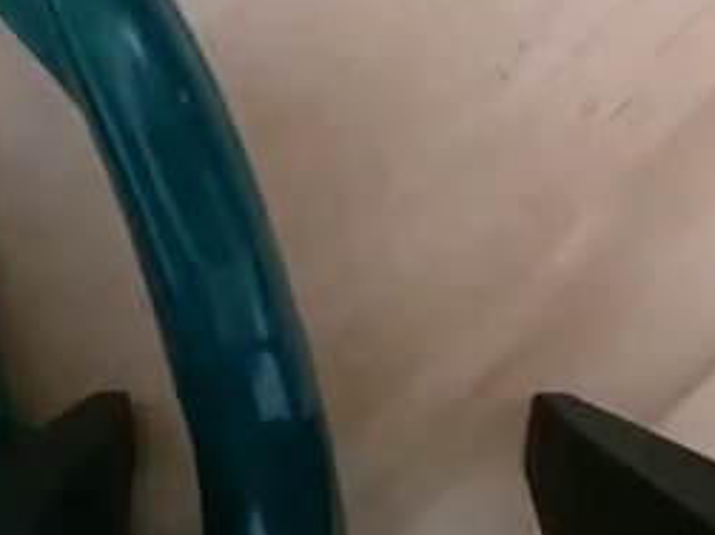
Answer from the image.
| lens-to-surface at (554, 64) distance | 107 mm |
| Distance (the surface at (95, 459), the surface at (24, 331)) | 24 mm |
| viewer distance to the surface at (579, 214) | 109 mm |
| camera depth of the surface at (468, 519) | 112 mm |
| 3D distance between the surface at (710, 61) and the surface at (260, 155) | 52 mm |
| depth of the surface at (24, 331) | 104 mm |
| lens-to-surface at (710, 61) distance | 109 mm |
